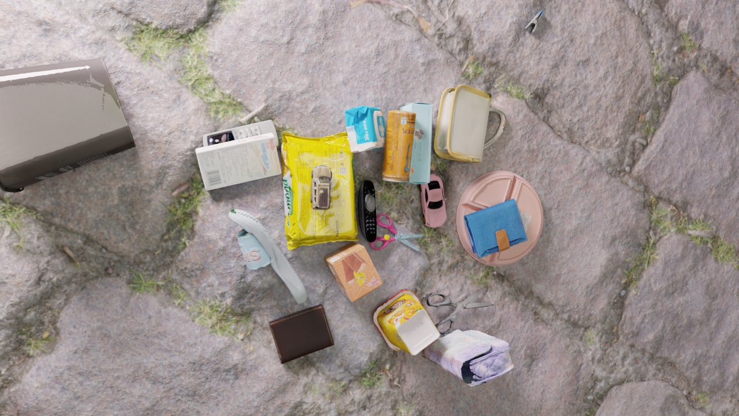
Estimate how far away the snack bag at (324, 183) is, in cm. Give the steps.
Edge pixels: (287, 132), (293, 250)
Physical span ~ 24.7 cm
Apparent span = sqrt((293 - 287)**2 + (250 - 132)**2) = 118 px
Focal length ~ 530 px
Distance = focal length * physical span / apparent span = 530 * 24.7 / 118 = 110.9 cm
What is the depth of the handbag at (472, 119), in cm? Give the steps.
Edge pixels: (468, 85), (468, 162)
Physical span ~ 17.6 cm
Apparent span = 162 - 85 = 77 px
Distance = focal length * physical span / apparent span = 530 * 17.6 / 77 = 121.1 cm
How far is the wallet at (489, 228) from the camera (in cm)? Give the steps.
Edge pixels: (469, 238), (522, 219)
Physical span ~ 13.0 cm
Apparent span = sqrt((522 - 469)**2 + (238 - 219)**2) = 56 px
Distance = focal length * physical span / apparent span = 530 * 13.0 / 56 = 123.0 cm
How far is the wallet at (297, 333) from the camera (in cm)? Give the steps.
Edge pixels: (274, 343), (329, 325)
Physical span ~ 12.4 cm
Apparent span = sqrt((329 - 274)**2 + (343 - 325)**2) = 58 px
Distance = focal length * physical span / apparent span = 530 * 12.4 / 58 = 113.3 cm
